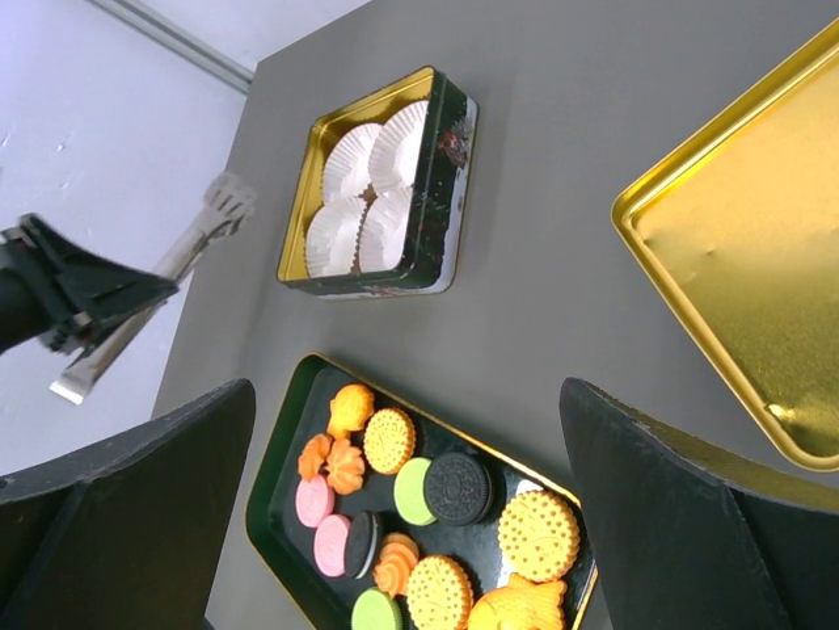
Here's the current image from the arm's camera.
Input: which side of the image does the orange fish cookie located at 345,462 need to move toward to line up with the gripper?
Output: Right.
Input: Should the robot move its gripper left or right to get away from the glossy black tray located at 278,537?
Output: Right.
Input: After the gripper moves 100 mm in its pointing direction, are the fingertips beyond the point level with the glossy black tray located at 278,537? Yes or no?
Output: Yes.
